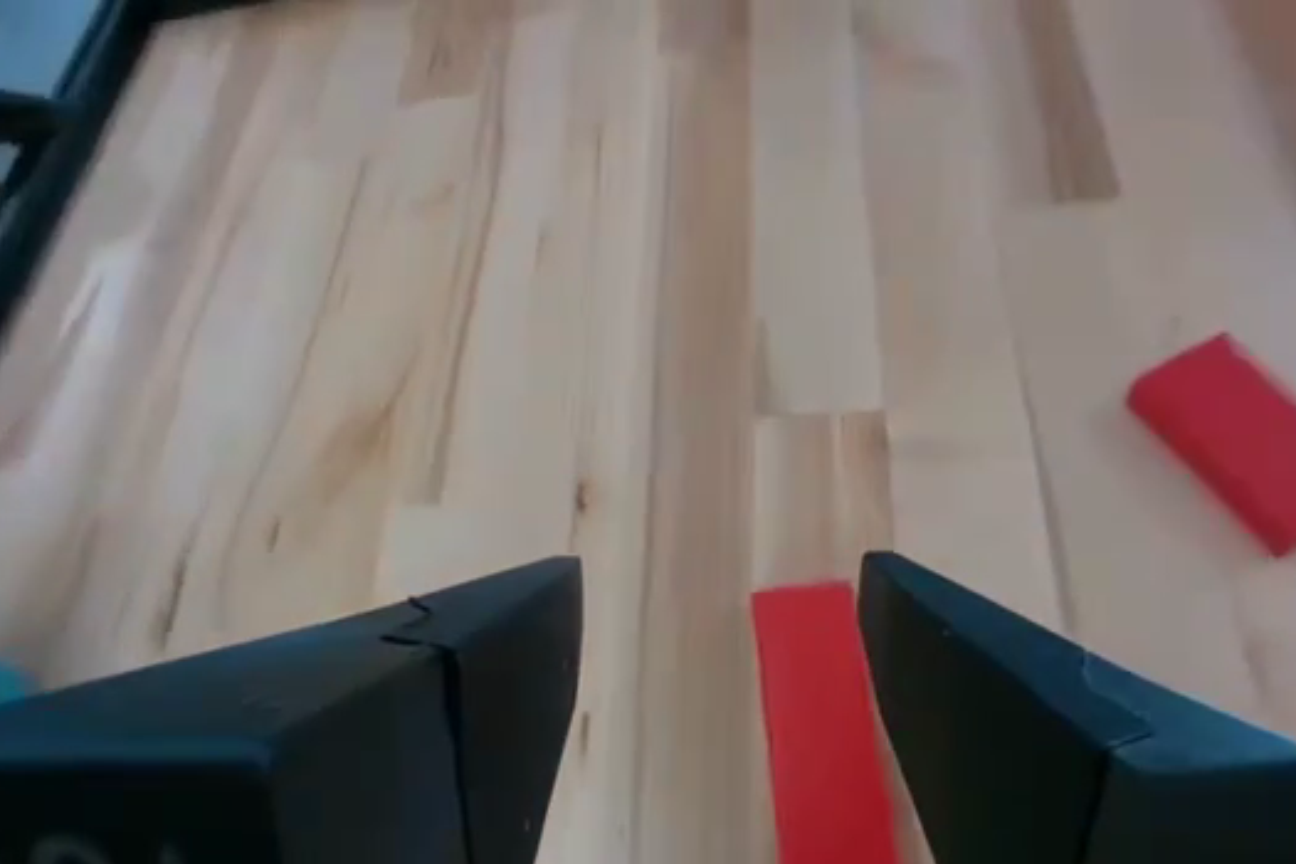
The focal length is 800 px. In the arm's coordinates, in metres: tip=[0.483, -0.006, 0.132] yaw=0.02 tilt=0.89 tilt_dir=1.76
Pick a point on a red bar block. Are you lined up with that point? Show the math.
Red bar block: pixel (818, 717)
Where the gripper would land, going straight down: (781, 747)
Error right in the picture: about 0.011 m
Error up in the picture: about 0.008 m
Picture right, in the arm's axes = (cos(yaw), sin(yaw)) = (cos(0.02), sin(0.02)) = (1.000, 0.020)
Picture up, in the arm's axes = (-sin(yaw), cos(yaw)) = (-0.020, 1.000)
Move = error right * picture right + error up * picture up = 0.011 * (1.000, 0.020) + 0.008 * (-0.020, 1.000) = (0.011, 0.008) m
Goal = tip + move = (0.483, -0.006) + (0.011, 0.008) = (0.494, 0.002) m
Length of the move = sqrt(0.011^2 + 0.008^2) = 0.014 m
Lined up (within 0.02 m)? 0.014 < 0.02, so yes
